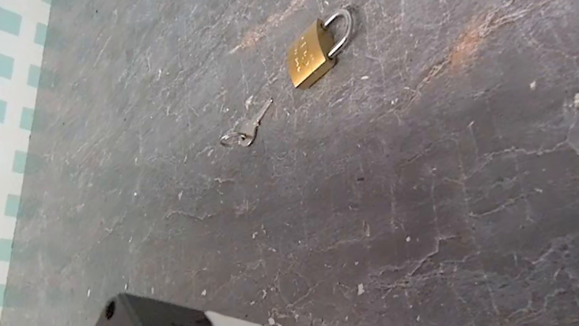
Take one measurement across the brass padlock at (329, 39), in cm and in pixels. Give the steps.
True size ≈ 4.1 cm
Edge pixels: (291, 76), (353, 17)
Size in pixels = √((353 - 291)² + (76 - 17)²) = 86 px
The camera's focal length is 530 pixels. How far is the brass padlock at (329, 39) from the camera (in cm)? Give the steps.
Distance from the camera = focal length × true size / size in pixels = 530 × 4.1 / 86 = 25.3 cm
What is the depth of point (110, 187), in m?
0.466
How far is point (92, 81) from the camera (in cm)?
54.3
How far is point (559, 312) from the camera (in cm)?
16.9
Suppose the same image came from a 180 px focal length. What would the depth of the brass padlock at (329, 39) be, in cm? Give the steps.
Distance from the camera = focal length × true size / size in pixels = 180 × 4.1 / 86 = 8.6 cm
